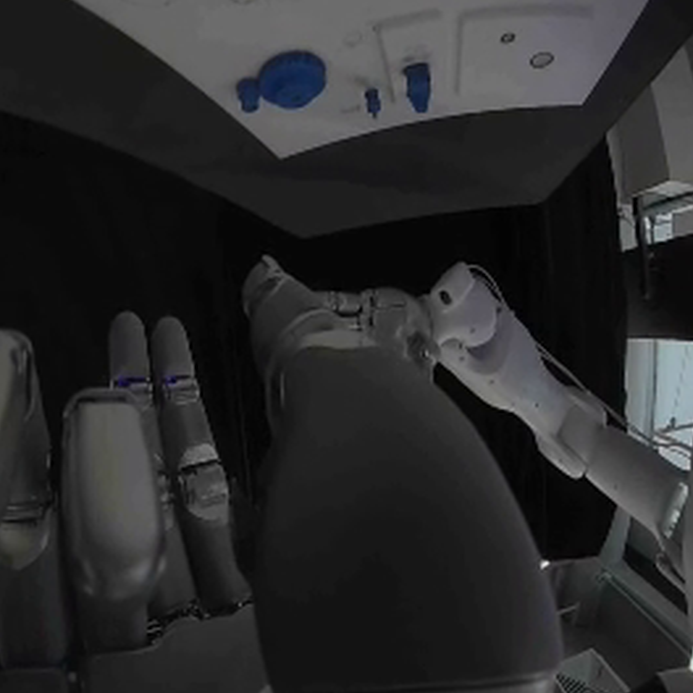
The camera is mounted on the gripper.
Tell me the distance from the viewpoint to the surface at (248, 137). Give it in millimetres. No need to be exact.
388 mm
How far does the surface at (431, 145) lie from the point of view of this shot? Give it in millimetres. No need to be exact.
475 mm
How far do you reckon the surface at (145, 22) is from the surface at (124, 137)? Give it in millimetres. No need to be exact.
155 mm
